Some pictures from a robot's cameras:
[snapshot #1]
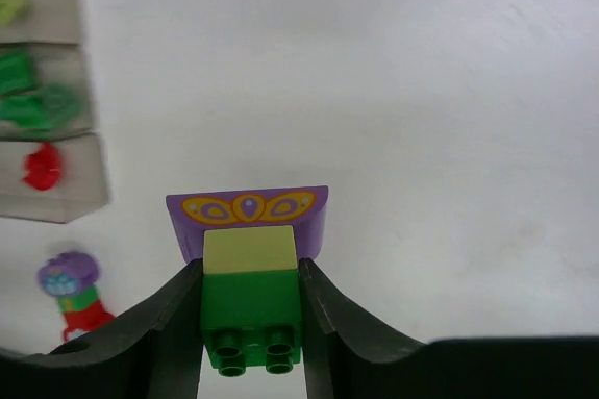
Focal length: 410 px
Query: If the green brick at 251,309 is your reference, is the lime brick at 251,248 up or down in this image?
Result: Up
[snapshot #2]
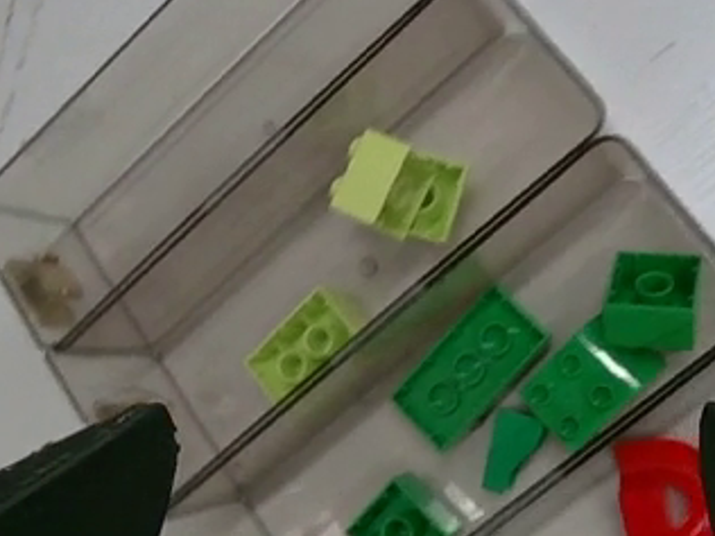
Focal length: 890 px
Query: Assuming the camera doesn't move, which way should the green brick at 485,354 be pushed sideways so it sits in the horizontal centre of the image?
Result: Left
